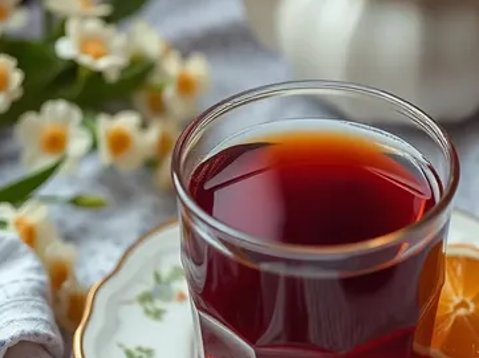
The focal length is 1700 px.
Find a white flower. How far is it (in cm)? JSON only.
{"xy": [52, 134], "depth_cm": 63.3}
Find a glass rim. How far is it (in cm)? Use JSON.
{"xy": [312, 88], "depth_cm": 55.8}
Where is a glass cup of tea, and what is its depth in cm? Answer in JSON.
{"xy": [313, 256], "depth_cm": 48.9}
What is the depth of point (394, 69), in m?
0.642
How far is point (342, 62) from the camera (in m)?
0.647
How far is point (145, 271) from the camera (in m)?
0.580
